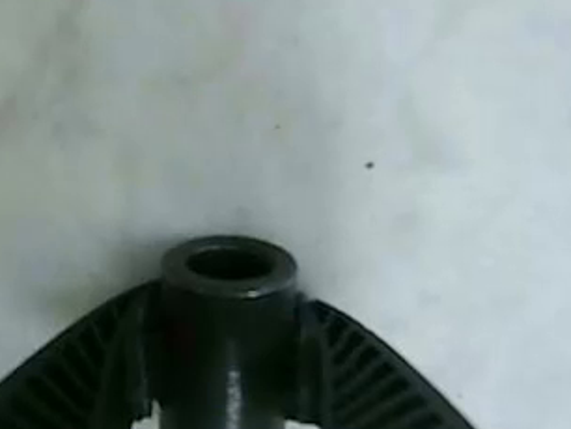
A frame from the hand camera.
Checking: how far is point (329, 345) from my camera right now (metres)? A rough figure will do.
Point (329, 345) sits about 0.11 meters away.
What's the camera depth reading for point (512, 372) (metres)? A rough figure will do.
Roughly 0.13 meters from the viewpoint.
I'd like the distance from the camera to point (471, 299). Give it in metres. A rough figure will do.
About 0.12 meters.
